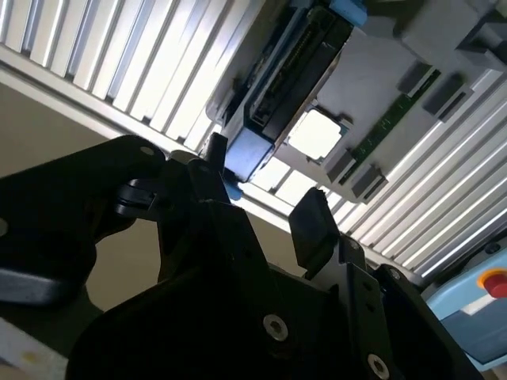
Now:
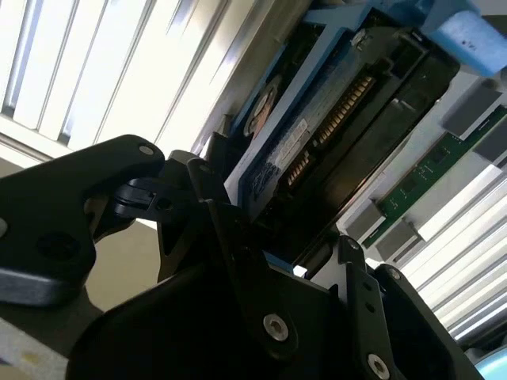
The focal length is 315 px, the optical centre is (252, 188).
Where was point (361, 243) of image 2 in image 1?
[338, 182]
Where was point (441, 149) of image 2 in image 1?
[397, 106]
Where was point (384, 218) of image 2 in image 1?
[355, 160]
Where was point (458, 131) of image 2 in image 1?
[407, 90]
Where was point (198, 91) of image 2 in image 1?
[213, 62]
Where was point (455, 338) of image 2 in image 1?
[423, 274]
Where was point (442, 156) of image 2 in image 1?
[397, 111]
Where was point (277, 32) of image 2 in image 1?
[272, 16]
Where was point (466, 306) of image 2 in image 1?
[430, 245]
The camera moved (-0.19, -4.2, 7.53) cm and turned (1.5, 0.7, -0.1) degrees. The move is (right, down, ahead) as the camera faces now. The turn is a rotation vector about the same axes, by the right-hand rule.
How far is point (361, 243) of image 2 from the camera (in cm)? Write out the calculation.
Match in image 1: (338, 182)
Lens distortion: small
Corrected for the turn = (338, 182) rotated by (-1.5, -0.7, 0.1) degrees = (334, 190)
Shift in y = 190 - 243 = -53 px
Pixels from centre = 190 - 188 = 2 px
Depth = (focal length * move down - pixels from centre * move ahead) / shift = (315 * (-4.2) - 2 * 7.53) / (-53) = (-1323 - 15.06) / (-53) = -1338.06 / (-53) = 25.2 cm
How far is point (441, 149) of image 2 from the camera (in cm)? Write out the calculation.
Match in image 1: (397, 106)
Lens distortion: small
Corrected for the turn = (397, 106) rotated by (-1.5, -0.7, 0.1) degrees = (392, 115)
Shift in x = 392 - 441 = -49 px
Pixels from centre = 392 - 252 = 140 px
Depth = (focal length * move right - pixels from centre * move ahead) / shift = (315 * (-0.19) - 140 * 7.53) / (-49) = (-59.85 - 1054.2) / (-49) = -1114.05 / (-49) = 22.7 cm
